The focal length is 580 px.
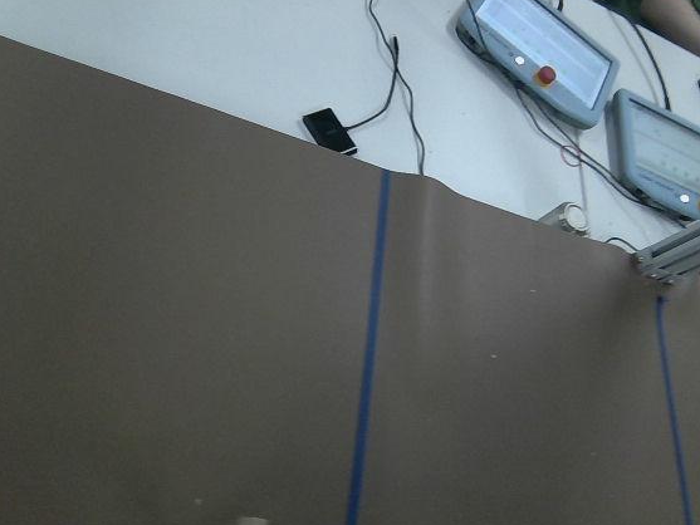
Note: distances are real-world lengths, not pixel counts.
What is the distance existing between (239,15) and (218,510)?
59.6 centimetres

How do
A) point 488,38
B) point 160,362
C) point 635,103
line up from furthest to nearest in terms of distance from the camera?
point 635,103 → point 488,38 → point 160,362

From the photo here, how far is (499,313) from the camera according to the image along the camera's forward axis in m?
0.617

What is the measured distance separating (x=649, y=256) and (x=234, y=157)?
0.489m

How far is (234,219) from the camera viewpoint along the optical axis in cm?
52.5

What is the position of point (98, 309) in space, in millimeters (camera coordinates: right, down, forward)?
(-188, 35, 440)

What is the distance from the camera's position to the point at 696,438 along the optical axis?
0.632 m

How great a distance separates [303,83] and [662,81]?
70.9 centimetres

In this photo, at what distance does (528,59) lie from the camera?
87.6 centimetres

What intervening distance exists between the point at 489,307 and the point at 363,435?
199mm

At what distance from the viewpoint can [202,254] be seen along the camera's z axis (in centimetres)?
49.7

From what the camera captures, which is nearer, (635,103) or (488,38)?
(488,38)

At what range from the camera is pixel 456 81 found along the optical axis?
2.846 feet

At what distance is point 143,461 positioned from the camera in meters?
0.420

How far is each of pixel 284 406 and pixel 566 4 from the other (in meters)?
0.874

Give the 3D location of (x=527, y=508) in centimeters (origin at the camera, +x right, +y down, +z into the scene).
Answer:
(16.9, 23.4, 55.7)

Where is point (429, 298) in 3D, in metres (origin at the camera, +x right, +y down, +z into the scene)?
(0.082, 0.037, 0.601)

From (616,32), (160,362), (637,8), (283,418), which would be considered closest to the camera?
(160,362)

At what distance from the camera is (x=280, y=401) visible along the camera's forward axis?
48.5 cm

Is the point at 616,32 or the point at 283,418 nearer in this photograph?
the point at 283,418

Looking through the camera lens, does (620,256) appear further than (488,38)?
No

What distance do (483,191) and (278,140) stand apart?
1.102 ft

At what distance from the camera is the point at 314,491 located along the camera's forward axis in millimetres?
473
